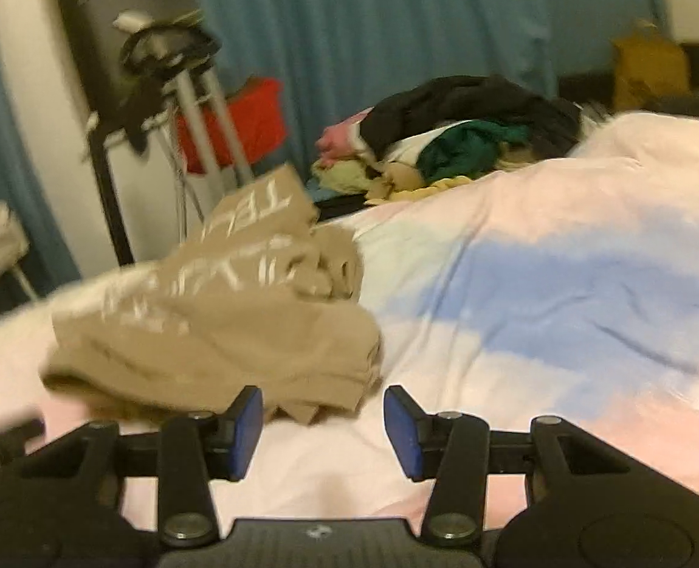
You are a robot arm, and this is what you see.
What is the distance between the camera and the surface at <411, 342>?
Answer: Its depth is about 32.7 cm.
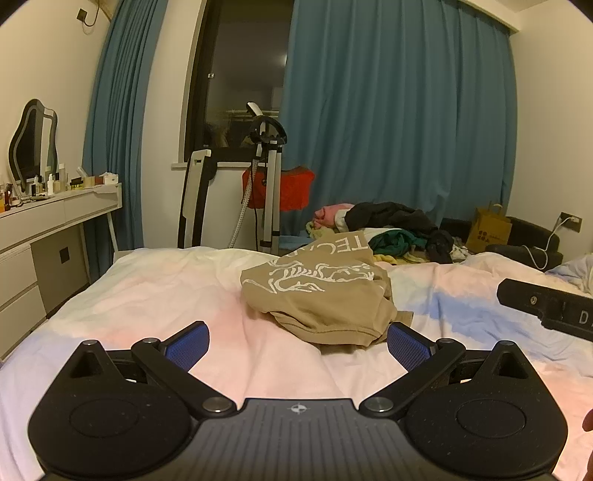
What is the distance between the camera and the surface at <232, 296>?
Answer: Its depth is about 50.4 cm.
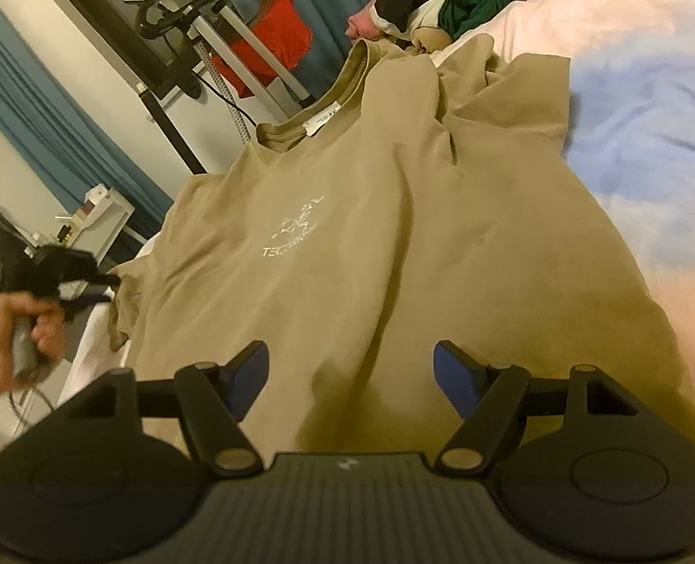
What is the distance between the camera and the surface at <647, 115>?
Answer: Its depth is about 15.4 cm.
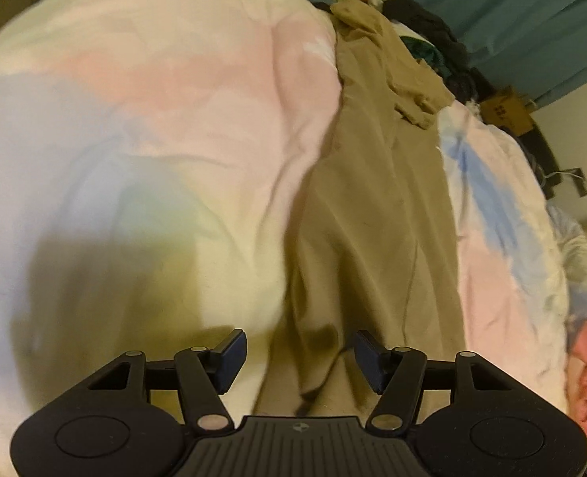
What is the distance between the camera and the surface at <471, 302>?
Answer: Its depth is about 33.2 cm.
